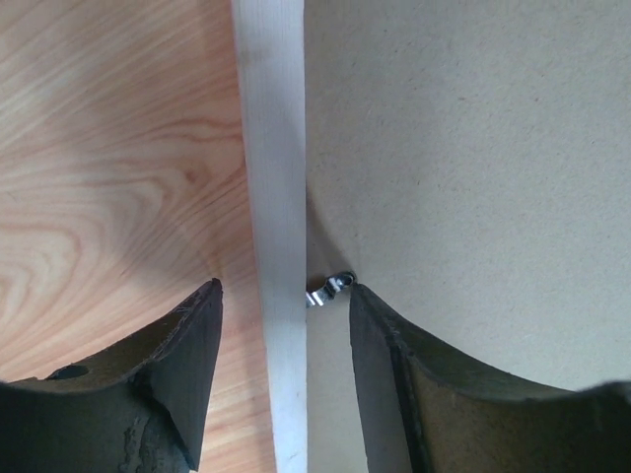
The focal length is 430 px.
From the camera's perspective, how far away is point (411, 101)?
12.1cm

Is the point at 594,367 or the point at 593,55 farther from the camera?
the point at 594,367

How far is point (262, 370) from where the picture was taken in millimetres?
190

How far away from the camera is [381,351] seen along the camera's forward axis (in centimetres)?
10.0

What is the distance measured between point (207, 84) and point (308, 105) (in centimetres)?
2.7

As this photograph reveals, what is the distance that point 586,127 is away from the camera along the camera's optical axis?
13.9 cm

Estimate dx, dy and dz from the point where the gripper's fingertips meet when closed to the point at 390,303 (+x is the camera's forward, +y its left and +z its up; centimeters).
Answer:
(2.0, -4.0, -0.7)

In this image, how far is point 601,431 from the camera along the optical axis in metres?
0.038

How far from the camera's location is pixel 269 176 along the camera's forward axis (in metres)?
0.122

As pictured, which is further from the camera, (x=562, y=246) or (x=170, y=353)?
(x=562, y=246)

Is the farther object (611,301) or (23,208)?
(611,301)

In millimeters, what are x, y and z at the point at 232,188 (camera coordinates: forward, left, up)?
(131, 26, 15)

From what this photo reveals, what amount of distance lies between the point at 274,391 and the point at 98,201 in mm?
101

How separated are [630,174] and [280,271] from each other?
0.126m

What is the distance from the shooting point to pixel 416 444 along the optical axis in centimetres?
7.5

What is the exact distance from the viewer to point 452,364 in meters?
0.082

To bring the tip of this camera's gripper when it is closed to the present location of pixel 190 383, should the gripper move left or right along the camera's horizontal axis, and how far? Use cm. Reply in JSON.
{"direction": "left", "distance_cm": 1.7}

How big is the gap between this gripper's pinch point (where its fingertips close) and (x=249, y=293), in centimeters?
1.7

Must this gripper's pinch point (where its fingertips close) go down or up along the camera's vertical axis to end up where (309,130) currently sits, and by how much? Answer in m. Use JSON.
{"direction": "up", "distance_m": 0.049}

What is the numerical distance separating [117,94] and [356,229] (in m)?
0.082

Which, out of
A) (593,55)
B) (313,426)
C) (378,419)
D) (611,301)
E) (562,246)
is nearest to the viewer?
(378,419)

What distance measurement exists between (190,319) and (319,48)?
0.075 m

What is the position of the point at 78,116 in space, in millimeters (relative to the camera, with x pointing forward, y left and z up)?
(109, 63, 32)

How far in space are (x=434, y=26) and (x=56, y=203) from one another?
117 millimetres

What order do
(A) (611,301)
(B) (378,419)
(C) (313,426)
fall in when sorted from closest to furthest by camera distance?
1. (B) (378,419)
2. (A) (611,301)
3. (C) (313,426)

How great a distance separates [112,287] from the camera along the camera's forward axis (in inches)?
5.75

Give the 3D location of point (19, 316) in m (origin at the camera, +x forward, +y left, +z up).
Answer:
(0.147, 0.108, -0.029)
